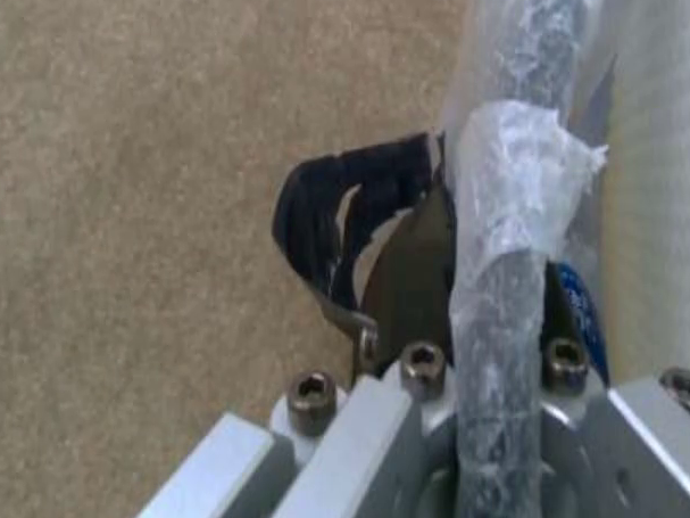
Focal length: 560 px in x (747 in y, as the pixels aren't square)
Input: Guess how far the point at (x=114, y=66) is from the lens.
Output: 39.2 cm
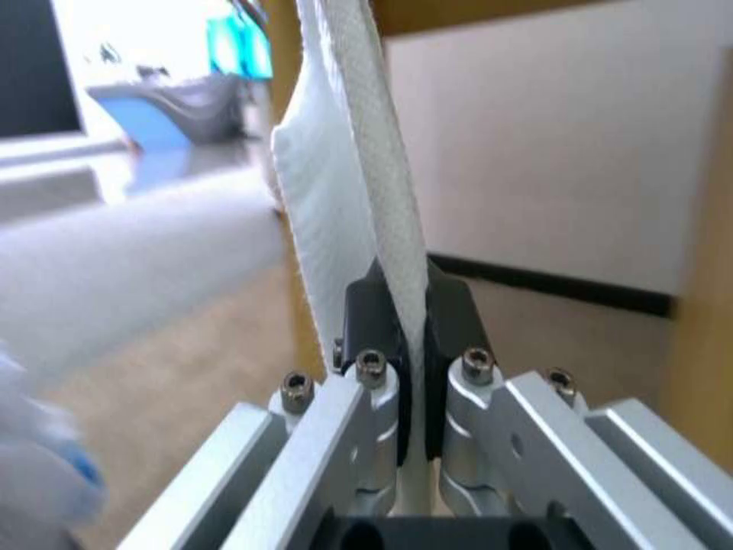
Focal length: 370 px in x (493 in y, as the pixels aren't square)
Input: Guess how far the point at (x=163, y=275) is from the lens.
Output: 155.7 cm
